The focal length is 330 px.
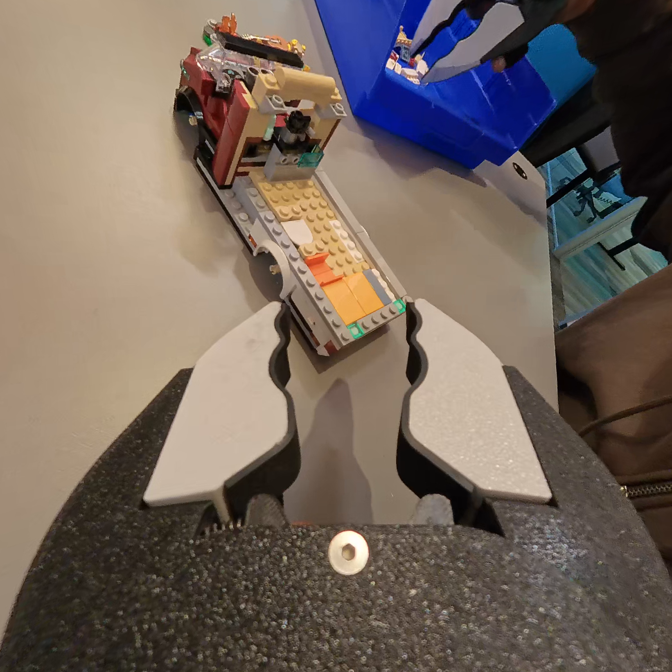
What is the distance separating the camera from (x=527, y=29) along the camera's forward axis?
26.8cm

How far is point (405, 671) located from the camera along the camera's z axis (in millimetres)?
40

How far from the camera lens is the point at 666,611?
0.046 m

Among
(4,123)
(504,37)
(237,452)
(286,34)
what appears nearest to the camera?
(237,452)

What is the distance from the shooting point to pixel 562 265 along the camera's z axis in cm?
264.2

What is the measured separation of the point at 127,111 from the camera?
0.187 m

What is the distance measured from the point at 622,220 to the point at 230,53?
3254 millimetres

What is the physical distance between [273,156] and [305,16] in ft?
0.978

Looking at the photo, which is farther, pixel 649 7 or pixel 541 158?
pixel 541 158

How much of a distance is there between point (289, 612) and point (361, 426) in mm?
134

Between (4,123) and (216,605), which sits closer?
(216,605)

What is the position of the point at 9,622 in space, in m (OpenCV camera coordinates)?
(-0.082, 0.072, 0.089)

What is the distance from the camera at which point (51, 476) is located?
11.3 cm

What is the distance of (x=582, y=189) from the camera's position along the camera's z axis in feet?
12.079

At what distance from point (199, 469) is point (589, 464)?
0.078 meters

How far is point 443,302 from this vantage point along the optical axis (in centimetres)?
25.9

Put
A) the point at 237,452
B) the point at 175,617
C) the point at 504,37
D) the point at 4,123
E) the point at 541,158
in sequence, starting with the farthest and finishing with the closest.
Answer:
the point at 541,158 > the point at 504,37 > the point at 4,123 > the point at 237,452 > the point at 175,617

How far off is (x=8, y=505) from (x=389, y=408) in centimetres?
15.6

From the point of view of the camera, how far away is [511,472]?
64 mm

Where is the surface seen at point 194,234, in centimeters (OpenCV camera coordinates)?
(-7.3, -5.3, 17.5)

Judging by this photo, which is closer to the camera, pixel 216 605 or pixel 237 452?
pixel 216 605

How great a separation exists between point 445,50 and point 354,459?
0.561 m

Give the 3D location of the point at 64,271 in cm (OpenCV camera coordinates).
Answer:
(-10.9, -2.6, 13.9)
